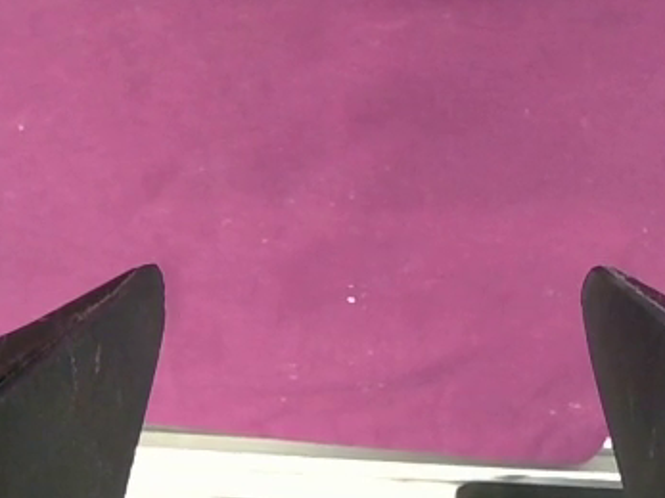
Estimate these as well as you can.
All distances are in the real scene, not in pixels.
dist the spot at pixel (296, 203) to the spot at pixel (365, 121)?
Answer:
approx. 1.5 in
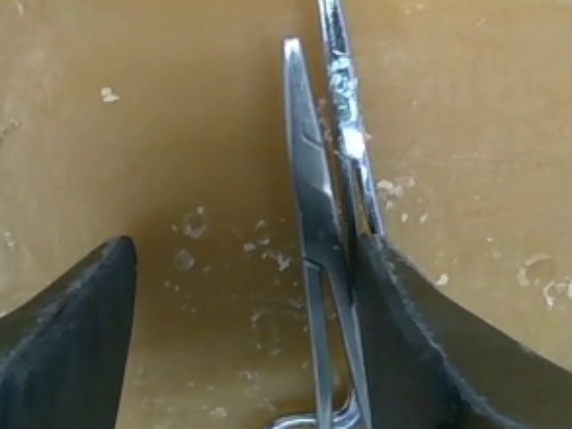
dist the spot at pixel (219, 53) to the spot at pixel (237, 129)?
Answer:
approx. 0.6 in
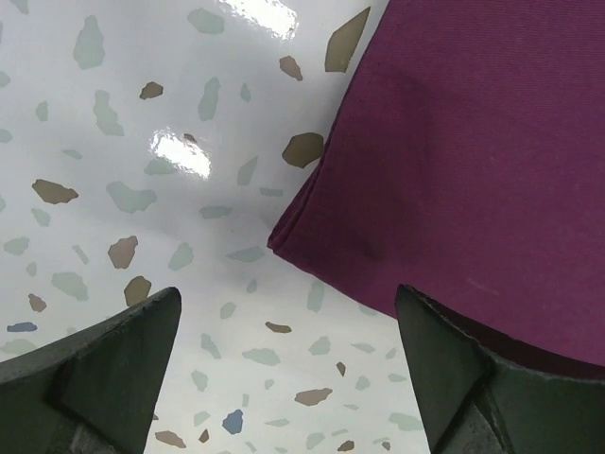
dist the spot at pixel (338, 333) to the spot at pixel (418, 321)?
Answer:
approx. 3.3 in
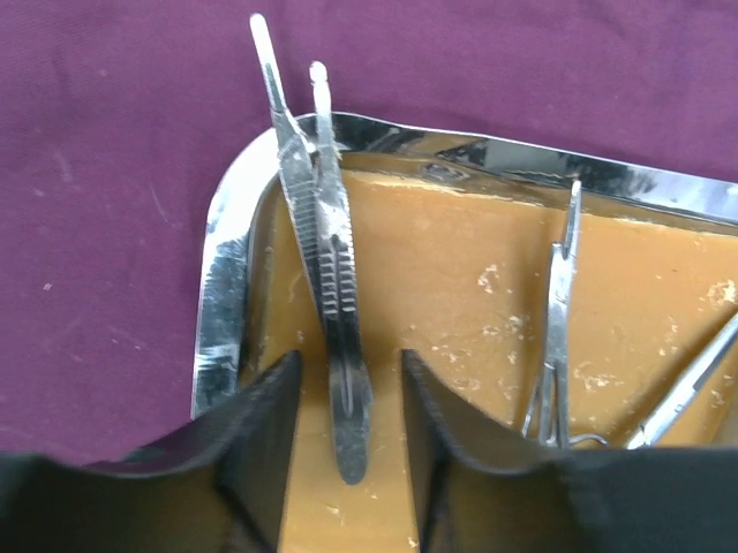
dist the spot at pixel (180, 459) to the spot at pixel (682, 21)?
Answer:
approx. 7.5 in
